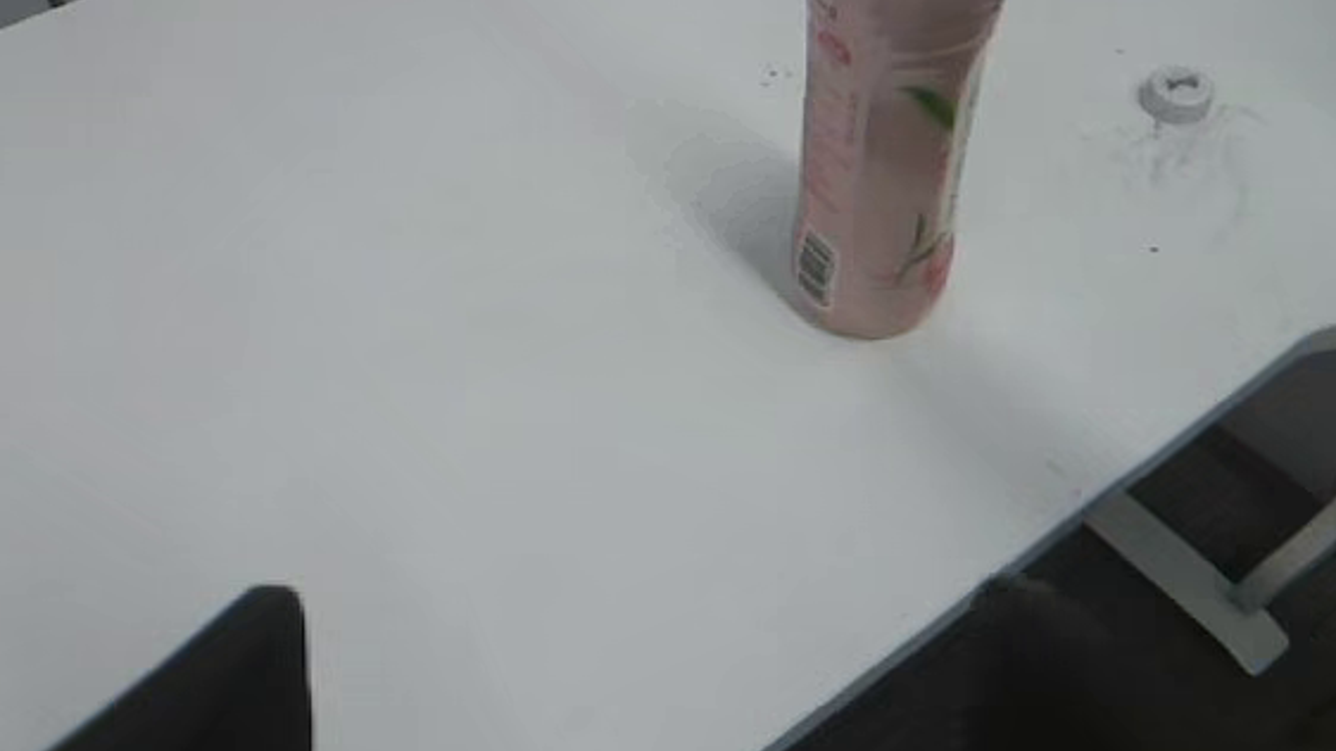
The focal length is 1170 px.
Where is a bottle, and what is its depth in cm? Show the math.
Pixel: (895, 79)
Endpoints: (806, 60), (980, 70)
Size in pixels = sqrt((980 - 806)^2 + (70 - 60)^2) = 174 px
Actual size ≈ 5.6 cm
Distance = focal length * actual size / size in pixels = 1170 * 5.6 / 174 = 37.7 cm
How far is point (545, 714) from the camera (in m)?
0.372
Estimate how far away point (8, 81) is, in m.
0.607
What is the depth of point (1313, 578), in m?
1.236
